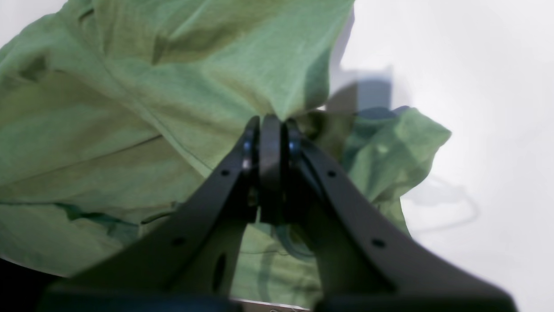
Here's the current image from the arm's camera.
Prompt: For this image, determine the depth of the spot at <446, 67>. Roughly is fine. Use a full sentence.
Response: The estimated depth of the spot at <446, 67> from the camera is 146 millimetres.

Prompt: How far is the spot at <411, 149> from me, looking through this camera? Roughly is fine. Use a full sentence.
Response: Looking through the camera, the spot at <411, 149> is about 147 millimetres away.

Prompt: What is the distance between the camera and the spot at <545, 269>? Roughly is fine. Use a full sentence.
Response: The z-distance from the camera to the spot at <545, 269> is 184 millimetres.

